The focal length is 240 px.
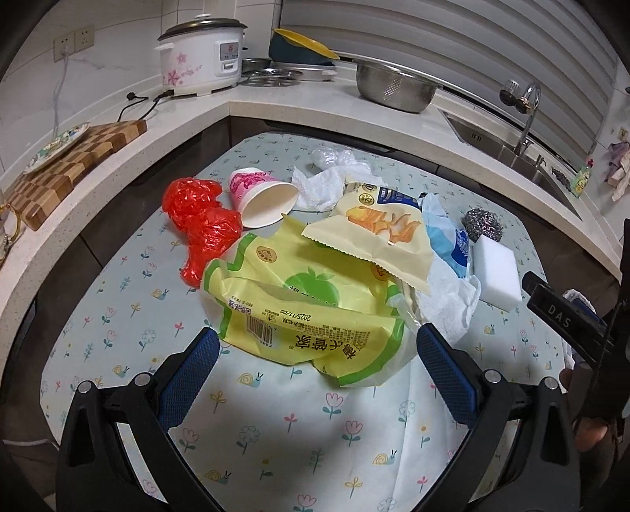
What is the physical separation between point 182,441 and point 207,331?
13.8cm

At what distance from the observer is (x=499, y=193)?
1.400 feet

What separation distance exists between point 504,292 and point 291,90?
668 millimetres

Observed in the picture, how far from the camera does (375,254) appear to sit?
0.584 feet

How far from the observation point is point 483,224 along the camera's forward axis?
316mm

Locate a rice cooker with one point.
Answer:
(201, 55)

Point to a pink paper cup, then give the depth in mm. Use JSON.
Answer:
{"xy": [260, 197], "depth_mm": 275}

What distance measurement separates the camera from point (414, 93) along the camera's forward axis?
0.505 m

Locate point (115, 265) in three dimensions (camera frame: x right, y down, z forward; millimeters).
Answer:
(-260, 13, 236)

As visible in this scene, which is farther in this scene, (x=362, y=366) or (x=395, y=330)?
(x=362, y=366)

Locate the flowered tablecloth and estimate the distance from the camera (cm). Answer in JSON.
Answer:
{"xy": [118, 315], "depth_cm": 19.6}

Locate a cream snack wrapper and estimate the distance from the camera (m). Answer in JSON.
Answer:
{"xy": [378, 236], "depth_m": 0.183}

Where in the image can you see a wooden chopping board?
(75, 166)

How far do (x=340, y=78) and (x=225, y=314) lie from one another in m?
1.010

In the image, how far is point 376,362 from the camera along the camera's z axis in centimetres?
14.8

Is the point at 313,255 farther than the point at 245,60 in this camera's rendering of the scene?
No

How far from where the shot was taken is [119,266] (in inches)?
9.29

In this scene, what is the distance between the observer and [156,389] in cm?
6.2

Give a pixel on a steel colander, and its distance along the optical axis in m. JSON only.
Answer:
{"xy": [394, 85], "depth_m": 0.495}

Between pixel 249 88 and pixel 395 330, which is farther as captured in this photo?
pixel 249 88

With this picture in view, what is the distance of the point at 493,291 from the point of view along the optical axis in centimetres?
24.4

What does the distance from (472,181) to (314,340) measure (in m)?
0.495

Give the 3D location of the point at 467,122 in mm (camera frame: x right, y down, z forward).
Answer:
(615, -541, 731)
